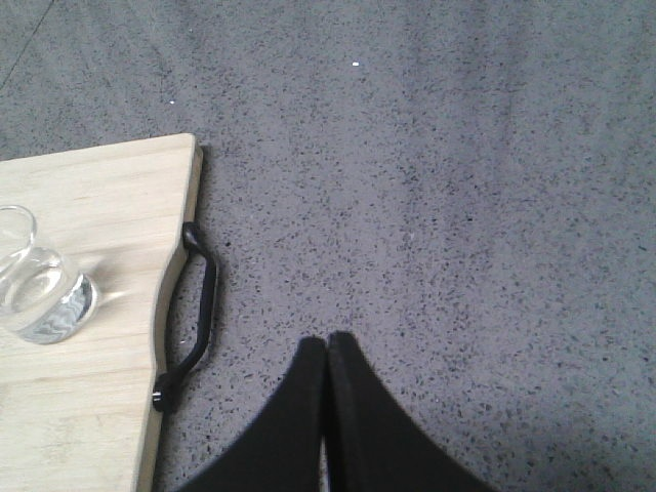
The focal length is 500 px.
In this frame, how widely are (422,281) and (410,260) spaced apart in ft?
0.049

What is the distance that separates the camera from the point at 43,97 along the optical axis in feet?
1.455

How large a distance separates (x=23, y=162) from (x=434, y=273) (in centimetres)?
30.0

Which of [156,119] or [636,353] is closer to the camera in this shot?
[636,353]

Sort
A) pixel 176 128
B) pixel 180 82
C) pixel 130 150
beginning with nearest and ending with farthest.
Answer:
pixel 130 150
pixel 176 128
pixel 180 82

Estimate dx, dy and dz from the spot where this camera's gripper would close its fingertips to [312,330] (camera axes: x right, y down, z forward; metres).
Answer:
(-0.011, 0.018, 0.146)

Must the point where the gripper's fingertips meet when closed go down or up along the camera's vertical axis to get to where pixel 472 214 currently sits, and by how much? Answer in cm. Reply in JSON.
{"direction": "up", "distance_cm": 4.4}

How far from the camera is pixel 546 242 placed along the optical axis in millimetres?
275

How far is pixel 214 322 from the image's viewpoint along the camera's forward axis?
275 millimetres

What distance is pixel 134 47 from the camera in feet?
1.553

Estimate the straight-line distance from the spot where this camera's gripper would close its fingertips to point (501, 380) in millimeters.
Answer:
145

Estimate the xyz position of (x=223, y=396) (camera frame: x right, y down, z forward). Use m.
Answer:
(-0.053, 0.079, 0.248)

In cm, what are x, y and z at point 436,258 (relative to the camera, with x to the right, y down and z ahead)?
(5.8, 1.3, 28.0)

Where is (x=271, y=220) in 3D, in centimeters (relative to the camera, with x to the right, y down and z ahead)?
(-3.8, -0.9, 31.5)

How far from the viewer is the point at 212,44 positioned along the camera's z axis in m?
0.456

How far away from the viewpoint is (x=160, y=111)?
404 mm

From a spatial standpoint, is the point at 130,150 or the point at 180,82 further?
the point at 180,82

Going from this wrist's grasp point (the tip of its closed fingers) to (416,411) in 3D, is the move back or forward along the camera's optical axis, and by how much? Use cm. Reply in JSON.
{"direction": "forward", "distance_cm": 11.4}

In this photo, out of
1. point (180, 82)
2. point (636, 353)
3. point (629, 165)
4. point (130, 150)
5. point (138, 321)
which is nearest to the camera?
point (636, 353)

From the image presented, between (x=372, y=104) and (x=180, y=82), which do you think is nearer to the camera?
(x=372, y=104)

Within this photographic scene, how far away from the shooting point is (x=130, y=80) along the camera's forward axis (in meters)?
0.439

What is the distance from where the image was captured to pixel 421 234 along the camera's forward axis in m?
0.291

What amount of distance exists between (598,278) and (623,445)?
0.082 m

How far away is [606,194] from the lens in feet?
0.949

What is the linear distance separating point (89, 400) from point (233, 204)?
142 millimetres

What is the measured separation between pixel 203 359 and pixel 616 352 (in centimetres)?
20.1

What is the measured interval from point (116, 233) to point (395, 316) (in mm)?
174
